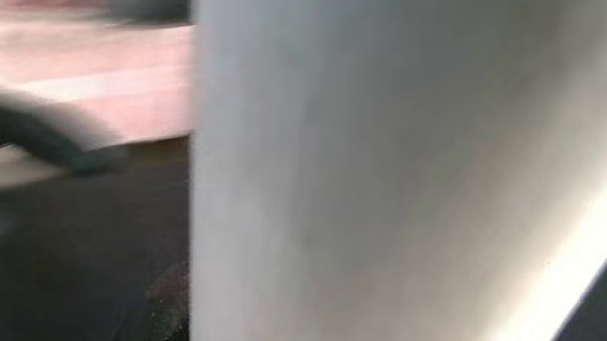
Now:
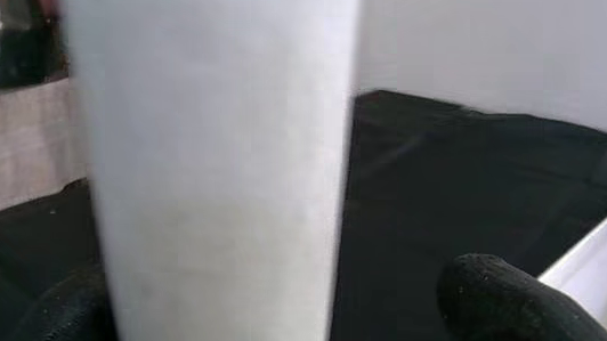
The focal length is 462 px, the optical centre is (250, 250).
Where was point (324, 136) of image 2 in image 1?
moved
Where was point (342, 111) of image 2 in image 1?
moved
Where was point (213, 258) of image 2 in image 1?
moved
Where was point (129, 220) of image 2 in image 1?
moved
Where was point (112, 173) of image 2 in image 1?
moved
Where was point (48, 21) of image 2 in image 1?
out of view
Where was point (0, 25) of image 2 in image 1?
out of view
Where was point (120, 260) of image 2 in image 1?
moved
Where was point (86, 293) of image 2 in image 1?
on the gripper
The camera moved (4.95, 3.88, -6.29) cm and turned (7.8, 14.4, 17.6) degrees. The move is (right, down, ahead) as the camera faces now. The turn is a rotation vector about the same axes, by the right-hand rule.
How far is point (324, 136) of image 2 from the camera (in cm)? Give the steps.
In image 1: it moved, so can't triangulate
Depth by eye ~ 6.2 cm
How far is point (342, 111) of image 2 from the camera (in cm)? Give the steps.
In image 1: it moved, so can't triangulate
Depth by eye ~ 6.5 cm
